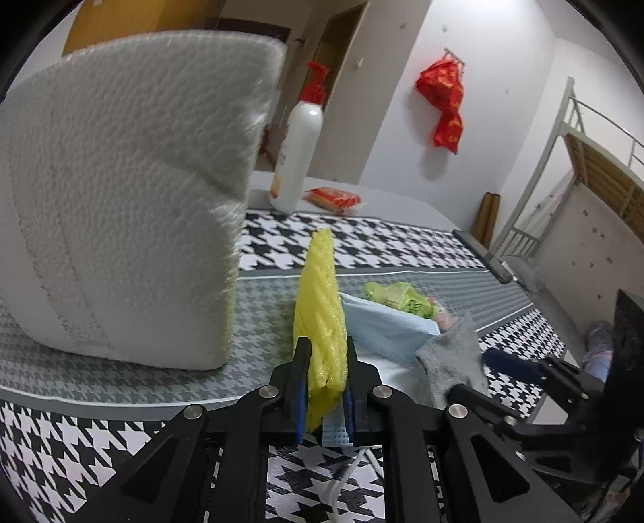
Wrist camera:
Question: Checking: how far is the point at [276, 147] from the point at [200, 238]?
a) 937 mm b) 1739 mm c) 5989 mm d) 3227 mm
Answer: d

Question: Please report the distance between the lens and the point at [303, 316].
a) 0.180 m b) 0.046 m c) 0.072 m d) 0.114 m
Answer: d

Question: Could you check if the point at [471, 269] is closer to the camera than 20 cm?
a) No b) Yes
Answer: a

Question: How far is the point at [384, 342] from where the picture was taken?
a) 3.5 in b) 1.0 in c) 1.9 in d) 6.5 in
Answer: d

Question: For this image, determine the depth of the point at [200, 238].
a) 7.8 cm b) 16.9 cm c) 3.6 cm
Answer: a

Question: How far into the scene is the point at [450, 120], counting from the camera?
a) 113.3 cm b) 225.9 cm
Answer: a

